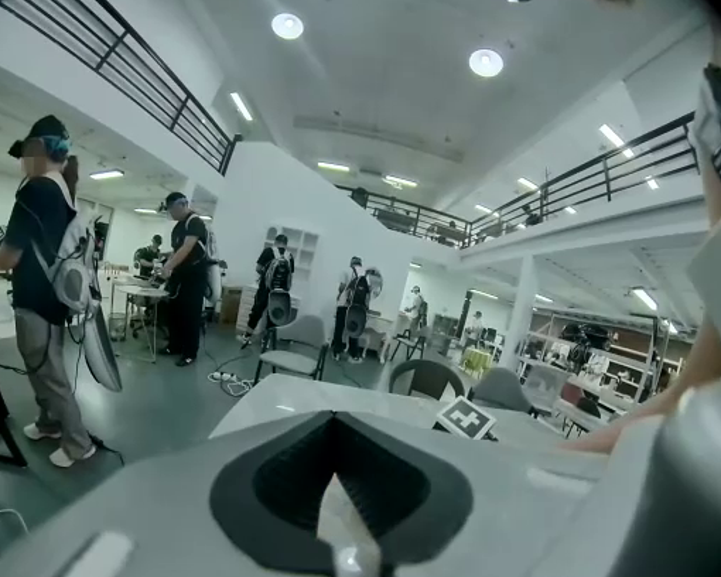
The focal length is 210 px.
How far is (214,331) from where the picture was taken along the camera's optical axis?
2.61 m

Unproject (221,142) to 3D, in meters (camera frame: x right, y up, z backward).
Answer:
(-2.568, 2.921, -3.212)

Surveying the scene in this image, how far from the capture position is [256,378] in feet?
4.70

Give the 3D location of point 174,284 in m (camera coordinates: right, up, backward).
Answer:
(-1.797, 0.071, -1.633)

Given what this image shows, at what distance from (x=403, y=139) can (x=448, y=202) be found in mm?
2456

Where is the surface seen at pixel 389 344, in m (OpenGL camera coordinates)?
(0.483, -0.904, -3.419)

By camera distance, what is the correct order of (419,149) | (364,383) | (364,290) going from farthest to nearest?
(419,149)
(364,290)
(364,383)

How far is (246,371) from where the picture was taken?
1838 millimetres

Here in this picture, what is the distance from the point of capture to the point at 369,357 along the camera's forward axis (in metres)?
3.56

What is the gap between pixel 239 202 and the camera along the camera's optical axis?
3362 mm

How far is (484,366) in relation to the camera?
4.06 meters

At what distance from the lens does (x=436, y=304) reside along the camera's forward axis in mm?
5252

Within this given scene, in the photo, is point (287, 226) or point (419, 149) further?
point (419, 149)

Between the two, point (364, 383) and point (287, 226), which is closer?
point (364, 383)

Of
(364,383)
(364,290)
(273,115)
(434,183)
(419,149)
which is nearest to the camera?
(364,383)

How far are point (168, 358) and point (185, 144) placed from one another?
3.12 m

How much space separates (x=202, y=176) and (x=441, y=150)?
5.64 meters

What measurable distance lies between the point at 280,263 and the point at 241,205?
5.907 ft

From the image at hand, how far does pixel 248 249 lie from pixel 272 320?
1.62 meters

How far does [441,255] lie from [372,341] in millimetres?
2857

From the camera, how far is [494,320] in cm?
500.0

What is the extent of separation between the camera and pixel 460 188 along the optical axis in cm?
589.8

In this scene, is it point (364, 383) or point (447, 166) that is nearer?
point (364, 383)
